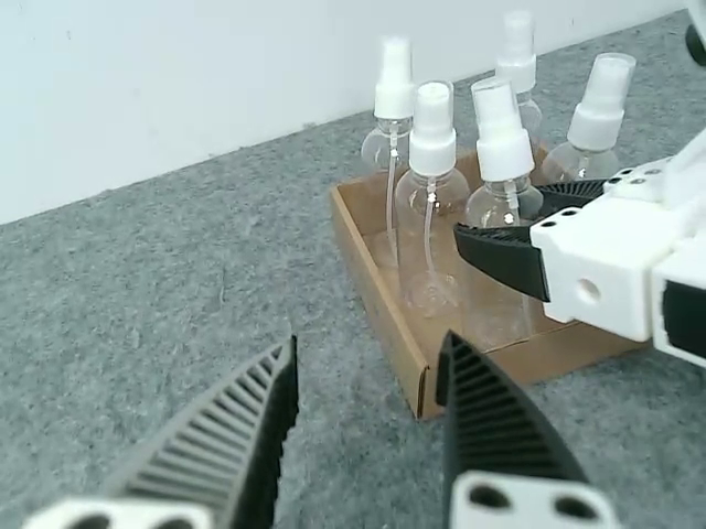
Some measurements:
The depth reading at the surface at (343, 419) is 27.0 cm.
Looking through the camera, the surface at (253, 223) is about 39.6 cm away.
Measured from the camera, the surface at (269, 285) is 34.0 cm away.
